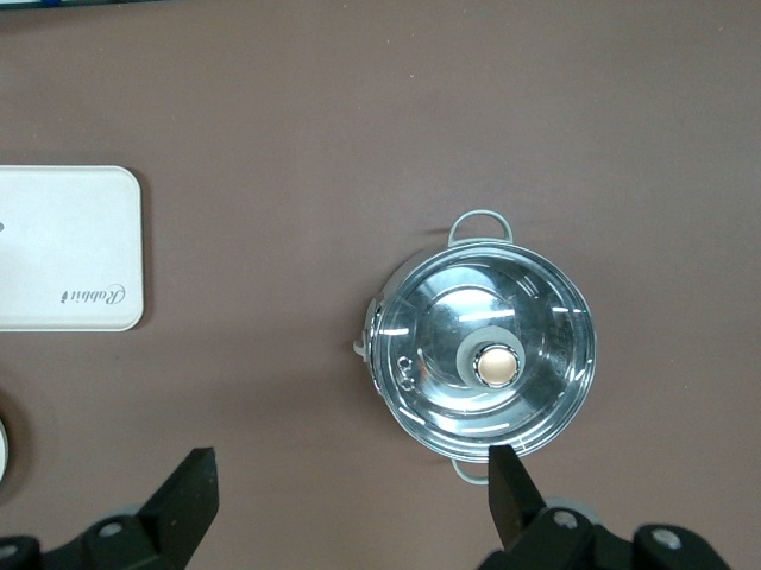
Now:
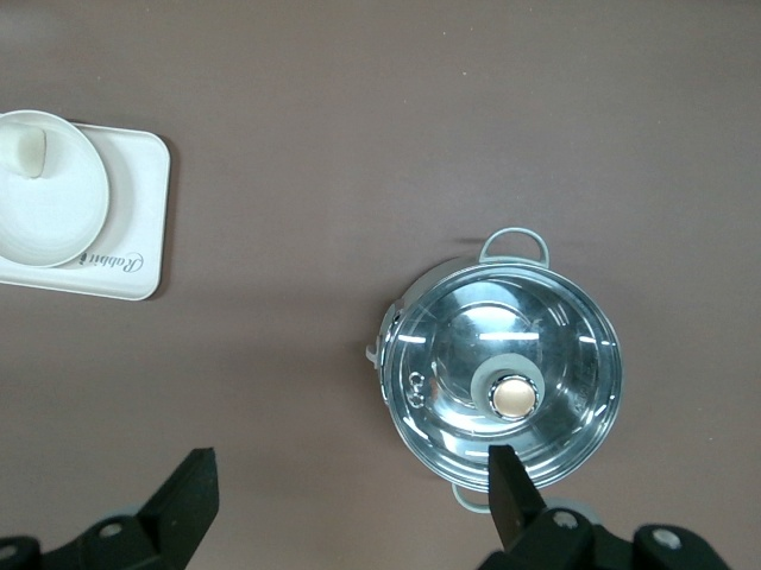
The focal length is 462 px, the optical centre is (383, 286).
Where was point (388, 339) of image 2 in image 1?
[372, 331]
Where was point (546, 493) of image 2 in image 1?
[539, 460]
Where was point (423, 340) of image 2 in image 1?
[407, 330]
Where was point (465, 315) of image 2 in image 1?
[443, 301]
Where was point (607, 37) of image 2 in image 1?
[537, 28]
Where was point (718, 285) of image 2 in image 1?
[671, 242]
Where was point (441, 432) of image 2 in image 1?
[434, 414]
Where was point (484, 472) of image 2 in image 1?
[480, 445]
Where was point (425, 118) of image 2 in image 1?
[380, 121]
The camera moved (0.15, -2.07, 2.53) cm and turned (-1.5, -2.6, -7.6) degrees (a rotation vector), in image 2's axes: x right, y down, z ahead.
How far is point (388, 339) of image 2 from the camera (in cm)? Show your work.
Same point in image 1: (372, 331)
Lens distortion: small
Corrected for the turn = (372, 331) rotated by (1.5, 2.6, 7.6) degrees = (388, 318)
Shift in y = 318 - 339 = -21 px
Pixels from centre = 318 - 286 = 32 px
Depth = (focal length * move down - pixels from centre * move ahead) / shift = (462 * (-2.07) - 32 * 2.53) / (-21) = (-956.34 - 80.96) / (-21) = -1037.3 / (-21) = 49.4 cm
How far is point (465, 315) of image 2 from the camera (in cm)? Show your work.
Same point in image 1: (443, 301)
Lens distortion: small
Corrected for the turn = (443, 301) rotated by (1.5, 2.6, 7.6) degrees = (463, 298)
Shift in y = 298 - 315 = -17 px
Pixels from centre = 298 - 286 = 12 px
Depth = (focal length * move down - pixels from centre * move ahead) / shift = (462 * (-2.07) - 12 * 2.53) / (-17) = (-956.34 - 30.36) / (-17) = -986.7 / (-17) = 58.0 cm
